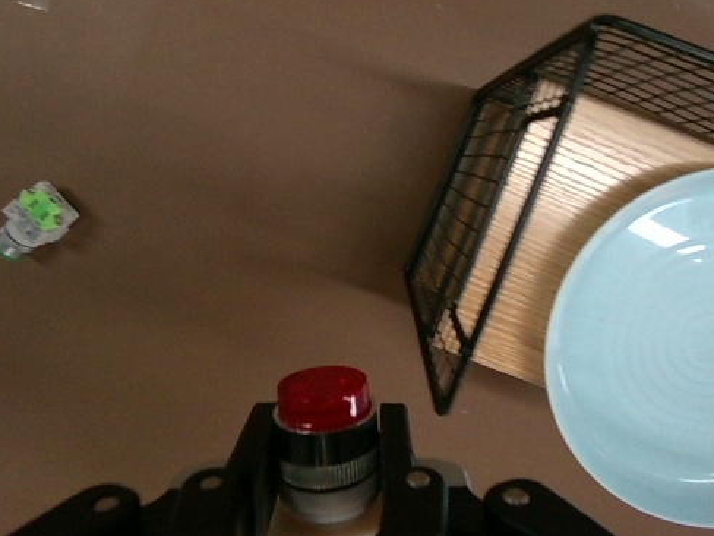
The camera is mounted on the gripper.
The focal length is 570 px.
The real width of the red button at <321, 399> is roughly 0.02 m.
From the light blue plate at <688, 339> to the red button at <321, 399> it is 0.24 m.
When the light blue plate at <688, 339> and the red button at <321, 399> are compared by distance to the camera, the closer is the red button.
